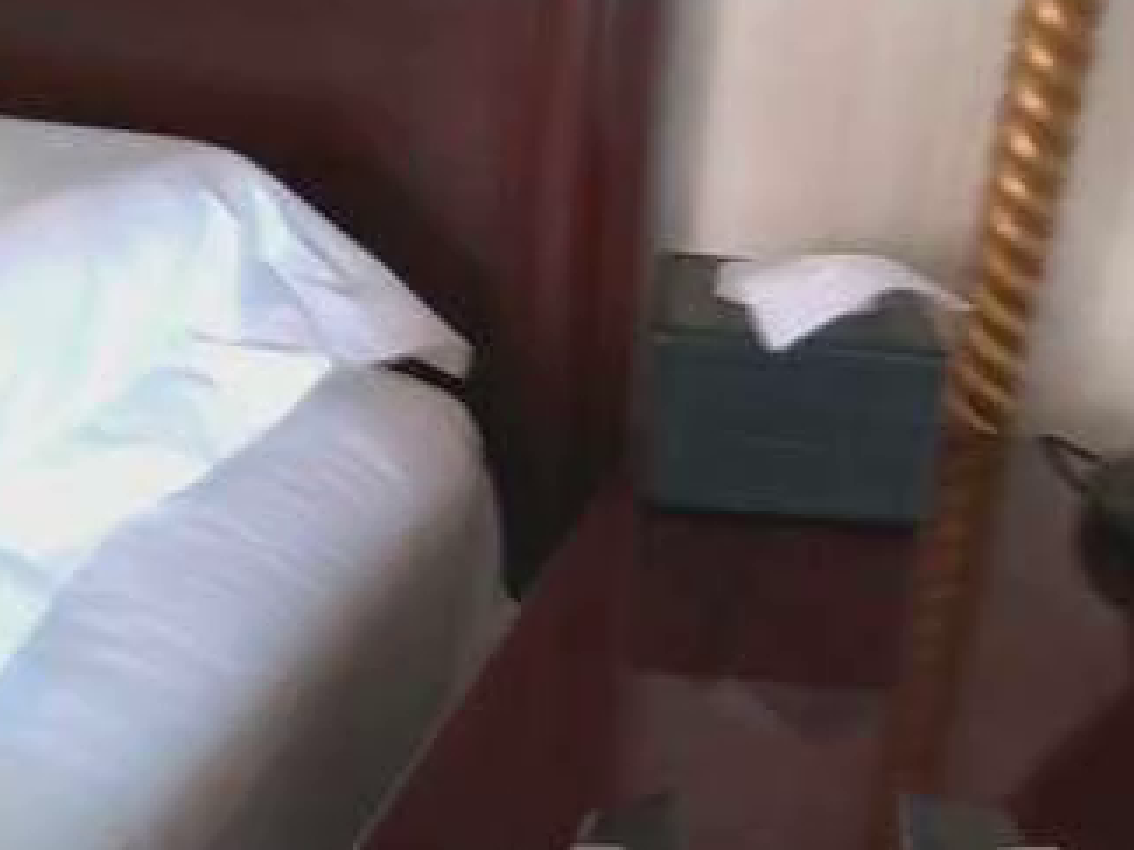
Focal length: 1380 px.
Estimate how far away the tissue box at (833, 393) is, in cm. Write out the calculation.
True span ≈ 12.5 cm
Edges: (651, 379), (941, 402)
Span in pixels = √((941 − 651)² + (402 − 379)²) = 291 px
Distance = focal length × true span / span in pixels = 1380 × 12.5 / 291 = 59.3 cm
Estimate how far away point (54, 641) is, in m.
0.471
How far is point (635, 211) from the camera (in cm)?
77.7
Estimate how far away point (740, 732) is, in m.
0.470
